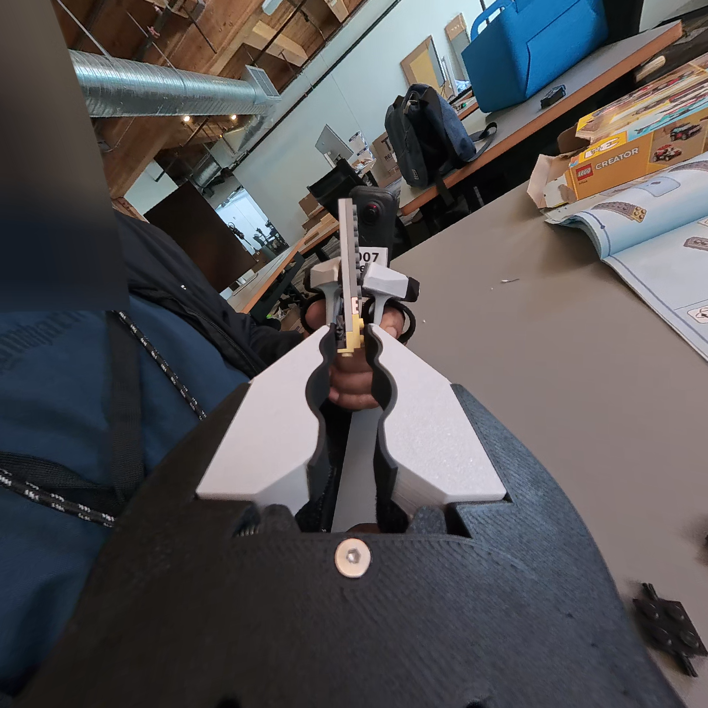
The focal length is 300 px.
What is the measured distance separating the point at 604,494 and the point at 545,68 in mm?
1459

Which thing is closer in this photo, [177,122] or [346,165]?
[346,165]

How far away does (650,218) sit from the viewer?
259 millimetres

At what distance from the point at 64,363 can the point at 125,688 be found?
0.765 feet

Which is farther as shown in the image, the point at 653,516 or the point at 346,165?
the point at 346,165

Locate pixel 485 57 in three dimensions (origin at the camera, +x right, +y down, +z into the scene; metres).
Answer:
(0.501, -1.132, 1.135)

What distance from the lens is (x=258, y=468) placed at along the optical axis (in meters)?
0.069

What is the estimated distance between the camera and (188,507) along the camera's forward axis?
6.1 cm

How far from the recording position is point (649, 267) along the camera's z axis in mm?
250

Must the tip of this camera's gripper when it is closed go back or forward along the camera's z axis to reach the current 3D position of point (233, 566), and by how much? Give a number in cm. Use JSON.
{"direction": "back", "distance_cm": 10.4}

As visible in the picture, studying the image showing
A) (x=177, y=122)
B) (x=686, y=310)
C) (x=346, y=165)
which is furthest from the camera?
(x=177, y=122)

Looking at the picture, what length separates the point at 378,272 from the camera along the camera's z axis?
0.526 ft

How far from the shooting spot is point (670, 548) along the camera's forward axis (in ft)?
0.453

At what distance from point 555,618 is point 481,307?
34.3cm

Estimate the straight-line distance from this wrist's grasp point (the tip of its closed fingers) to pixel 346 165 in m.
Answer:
1.364

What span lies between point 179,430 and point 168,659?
0.726ft

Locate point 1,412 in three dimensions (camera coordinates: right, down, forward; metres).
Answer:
(-0.194, 0.032, 0.163)

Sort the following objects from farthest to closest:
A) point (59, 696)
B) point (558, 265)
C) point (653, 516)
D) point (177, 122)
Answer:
point (177, 122) → point (558, 265) → point (653, 516) → point (59, 696)

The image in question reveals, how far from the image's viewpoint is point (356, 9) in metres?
4.971

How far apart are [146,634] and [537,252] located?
0.443m

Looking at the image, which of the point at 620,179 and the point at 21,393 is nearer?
the point at 21,393

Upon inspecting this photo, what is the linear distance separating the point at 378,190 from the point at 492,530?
27.6 centimetres

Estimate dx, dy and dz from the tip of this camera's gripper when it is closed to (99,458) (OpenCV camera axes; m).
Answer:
(-0.157, 0.080, 0.032)

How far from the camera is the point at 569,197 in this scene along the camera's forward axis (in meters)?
0.393

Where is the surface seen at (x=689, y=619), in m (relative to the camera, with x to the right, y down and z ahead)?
(0.135, 0.107, 0.120)

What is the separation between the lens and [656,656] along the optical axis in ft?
0.394

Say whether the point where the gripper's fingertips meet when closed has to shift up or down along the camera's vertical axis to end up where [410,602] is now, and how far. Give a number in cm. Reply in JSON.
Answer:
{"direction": "down", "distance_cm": 5.3}
